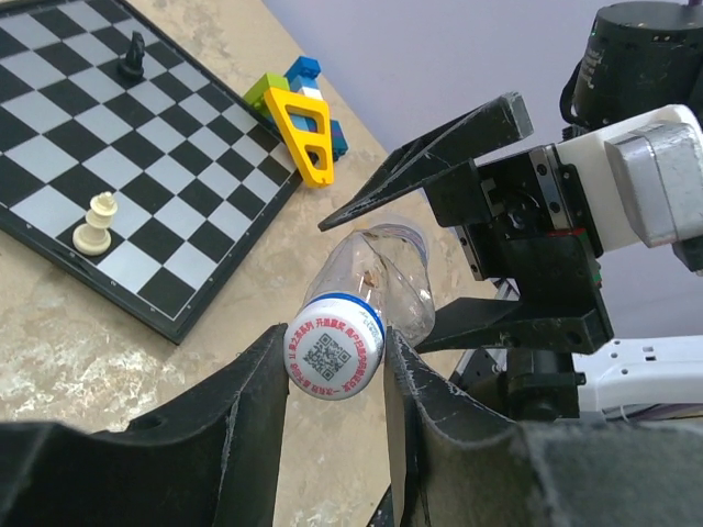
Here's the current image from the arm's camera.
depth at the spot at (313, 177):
522 mm
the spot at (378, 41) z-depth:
694 mm
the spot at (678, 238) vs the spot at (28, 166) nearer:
the spot at (678, 238)
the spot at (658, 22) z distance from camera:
202 mm
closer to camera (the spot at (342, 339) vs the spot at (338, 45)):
the spot at (342, 339)
